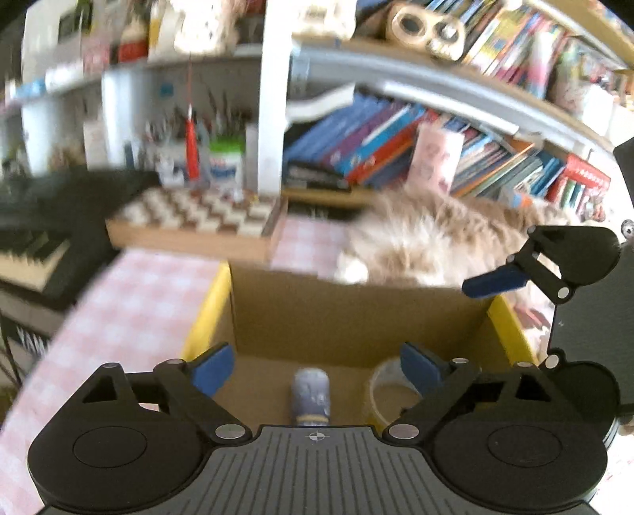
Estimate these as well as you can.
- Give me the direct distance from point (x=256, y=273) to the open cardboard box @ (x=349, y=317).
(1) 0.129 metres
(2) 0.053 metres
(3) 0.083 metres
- (3)
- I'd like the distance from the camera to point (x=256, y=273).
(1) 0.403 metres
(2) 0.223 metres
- (2)
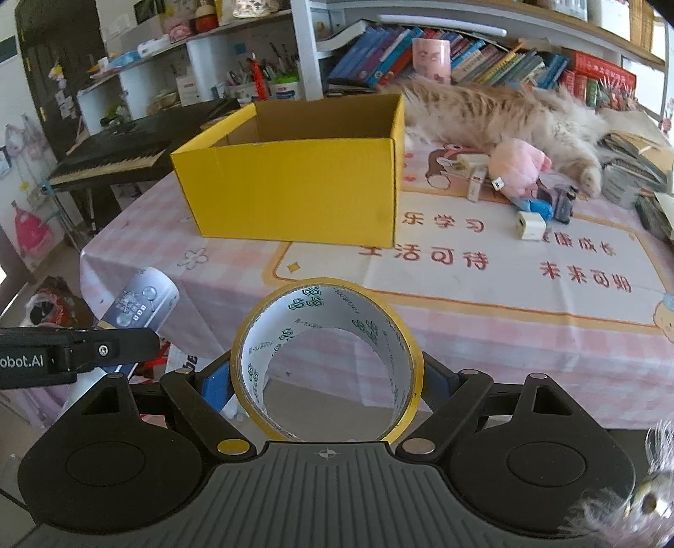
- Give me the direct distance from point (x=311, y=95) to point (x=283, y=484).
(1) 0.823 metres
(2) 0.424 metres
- (1)
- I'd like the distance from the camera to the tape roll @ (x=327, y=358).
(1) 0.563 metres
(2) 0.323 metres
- (2)
